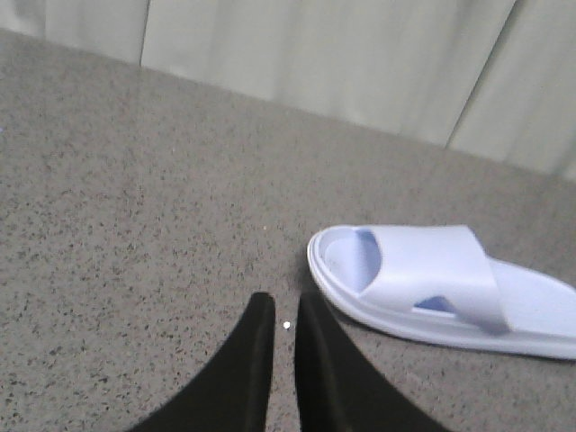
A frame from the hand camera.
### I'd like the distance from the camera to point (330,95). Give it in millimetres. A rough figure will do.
About 610 millimeters from the camera.

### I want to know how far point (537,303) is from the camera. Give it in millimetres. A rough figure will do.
Looks like 351 millimeters.

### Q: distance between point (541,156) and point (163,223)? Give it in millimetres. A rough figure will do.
About 575 millimeters.

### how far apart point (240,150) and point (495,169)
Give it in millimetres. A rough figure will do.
Roughly 373 millimeters.

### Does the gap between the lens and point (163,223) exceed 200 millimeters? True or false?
true

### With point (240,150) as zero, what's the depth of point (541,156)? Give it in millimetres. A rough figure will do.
About 197 millimeters further away.

